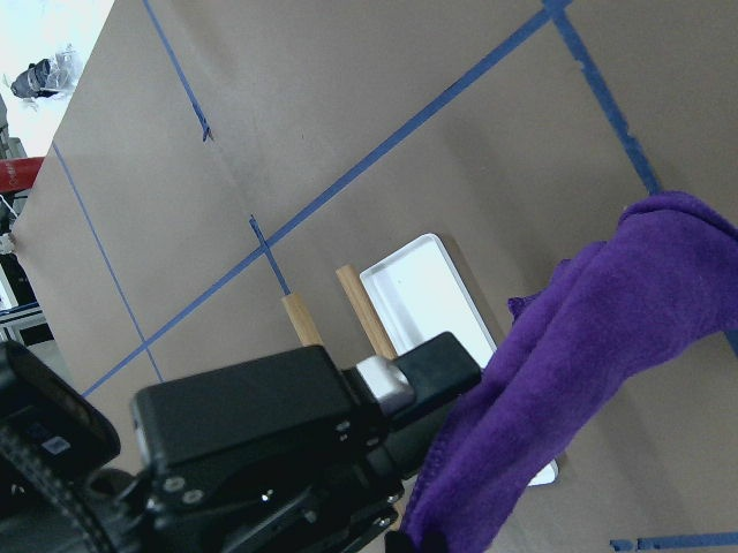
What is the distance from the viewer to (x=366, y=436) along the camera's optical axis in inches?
6.41

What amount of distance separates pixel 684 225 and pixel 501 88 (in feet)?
0.812

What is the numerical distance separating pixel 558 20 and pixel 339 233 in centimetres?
28.7

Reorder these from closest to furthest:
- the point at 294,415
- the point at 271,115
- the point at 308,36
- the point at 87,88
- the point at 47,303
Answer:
the point at 294,415, the point at 308,36, the point at 271,115, the point at 87,88, the point at 47,303

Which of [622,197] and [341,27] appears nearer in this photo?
[622,197]

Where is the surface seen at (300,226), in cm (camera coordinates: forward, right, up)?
(60.2, -7.9, 5.5)

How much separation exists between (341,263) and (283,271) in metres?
0.100

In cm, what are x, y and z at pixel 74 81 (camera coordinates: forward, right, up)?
(102.5, -57.1, 37.4)

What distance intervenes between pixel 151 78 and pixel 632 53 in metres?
0.604

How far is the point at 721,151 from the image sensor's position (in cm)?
33.4

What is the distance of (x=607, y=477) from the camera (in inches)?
17.28

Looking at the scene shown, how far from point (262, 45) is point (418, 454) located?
1.644 feet

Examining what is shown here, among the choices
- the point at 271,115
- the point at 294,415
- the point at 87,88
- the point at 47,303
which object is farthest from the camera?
the point at 47,303

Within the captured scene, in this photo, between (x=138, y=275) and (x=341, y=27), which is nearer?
(x=341, y=27)

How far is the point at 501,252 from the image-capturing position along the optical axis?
0.450m

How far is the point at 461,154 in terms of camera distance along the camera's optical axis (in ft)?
1.479

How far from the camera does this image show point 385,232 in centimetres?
52.5

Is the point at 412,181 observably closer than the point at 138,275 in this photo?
Yes

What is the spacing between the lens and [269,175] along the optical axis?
614mm

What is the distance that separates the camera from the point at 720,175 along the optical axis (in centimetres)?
33.7

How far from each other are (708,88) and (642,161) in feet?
0.187

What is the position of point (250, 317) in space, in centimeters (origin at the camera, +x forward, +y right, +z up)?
(71.0, -15.9, -5.7)

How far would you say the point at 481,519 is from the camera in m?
0.167
